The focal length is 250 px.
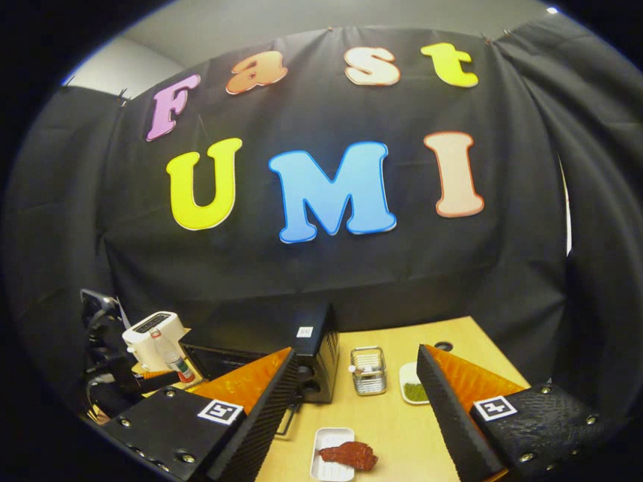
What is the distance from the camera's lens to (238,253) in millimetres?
721

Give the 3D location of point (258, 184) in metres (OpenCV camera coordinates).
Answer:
(-0.191, -0.191, 0.686)

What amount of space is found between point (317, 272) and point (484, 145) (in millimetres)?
703

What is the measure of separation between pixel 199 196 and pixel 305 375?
667 millimetres

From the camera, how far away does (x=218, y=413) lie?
0.059 metres

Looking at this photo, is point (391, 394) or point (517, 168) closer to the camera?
point (391, 394)

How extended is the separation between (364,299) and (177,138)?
0.922 m

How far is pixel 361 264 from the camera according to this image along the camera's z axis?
67.7 cm

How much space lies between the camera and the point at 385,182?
64.1 centimetres

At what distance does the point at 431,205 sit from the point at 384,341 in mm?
468

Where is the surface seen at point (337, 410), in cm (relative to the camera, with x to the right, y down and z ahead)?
(1.8, 40.4, 38.8)

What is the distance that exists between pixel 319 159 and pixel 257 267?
407mm

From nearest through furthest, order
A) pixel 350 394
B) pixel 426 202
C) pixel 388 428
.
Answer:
pixel 388 428, pixel 350 394, pixel 426 202

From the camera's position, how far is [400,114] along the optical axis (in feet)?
2.008

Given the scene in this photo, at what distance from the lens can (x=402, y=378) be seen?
1.426 ft

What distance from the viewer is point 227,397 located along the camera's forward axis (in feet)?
0.260

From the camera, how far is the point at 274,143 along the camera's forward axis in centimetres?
66.6

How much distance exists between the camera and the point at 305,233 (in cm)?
68.8

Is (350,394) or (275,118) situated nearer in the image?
(350,394)

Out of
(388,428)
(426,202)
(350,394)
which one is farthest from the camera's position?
(426,202)

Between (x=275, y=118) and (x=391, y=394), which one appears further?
(x=275, y=118)

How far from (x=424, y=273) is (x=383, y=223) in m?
0.209

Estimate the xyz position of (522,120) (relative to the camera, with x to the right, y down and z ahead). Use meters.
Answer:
(0.677, -0.505, 0.516)
